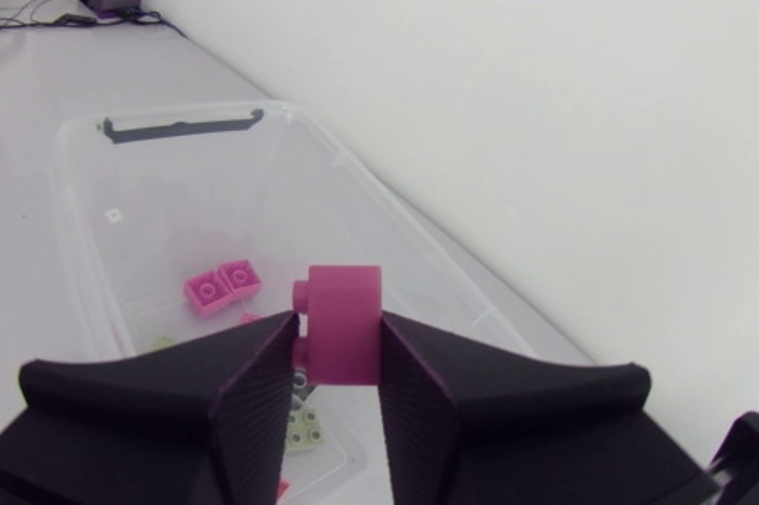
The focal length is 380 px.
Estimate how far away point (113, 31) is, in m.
0.680
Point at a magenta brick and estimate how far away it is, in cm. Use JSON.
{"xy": [343, 326], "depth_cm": 9.9}
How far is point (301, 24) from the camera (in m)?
0.585
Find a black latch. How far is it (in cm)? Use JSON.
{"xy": [180, 124], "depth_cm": 24.0}
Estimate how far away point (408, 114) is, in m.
0.539
